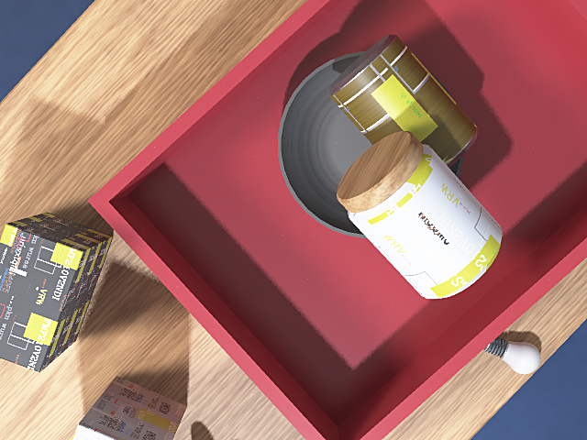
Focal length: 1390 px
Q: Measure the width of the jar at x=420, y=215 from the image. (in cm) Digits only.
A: 8.2
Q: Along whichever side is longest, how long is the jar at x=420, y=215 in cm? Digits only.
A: 13.3
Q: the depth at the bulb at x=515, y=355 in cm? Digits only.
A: 120.9
